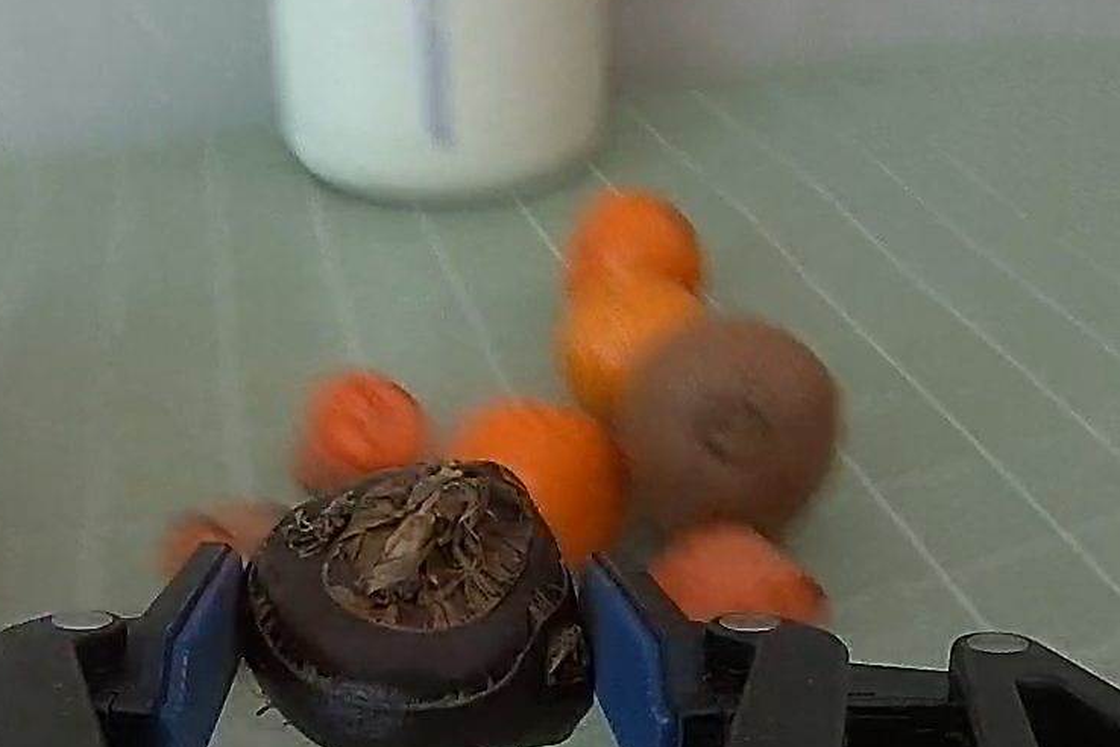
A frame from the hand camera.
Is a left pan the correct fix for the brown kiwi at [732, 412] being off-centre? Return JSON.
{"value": "no"}
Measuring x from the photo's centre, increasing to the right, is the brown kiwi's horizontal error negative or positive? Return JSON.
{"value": "positive"}
